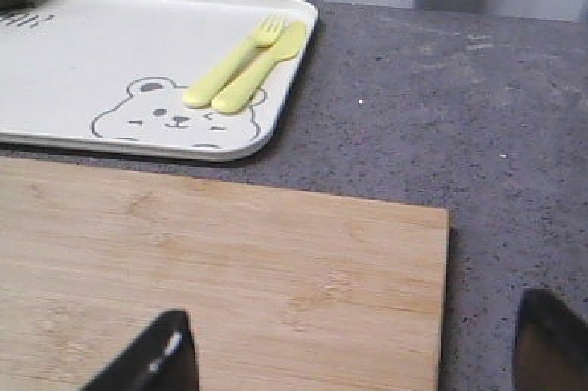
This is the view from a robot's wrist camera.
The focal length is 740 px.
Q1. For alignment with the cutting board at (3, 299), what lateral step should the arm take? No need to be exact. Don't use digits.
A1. left: seventeen centimetres

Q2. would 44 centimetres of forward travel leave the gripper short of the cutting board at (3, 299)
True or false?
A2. false

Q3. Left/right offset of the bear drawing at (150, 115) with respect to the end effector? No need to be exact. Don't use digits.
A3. left: fourteen centimetres

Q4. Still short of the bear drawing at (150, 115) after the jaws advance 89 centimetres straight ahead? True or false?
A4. false

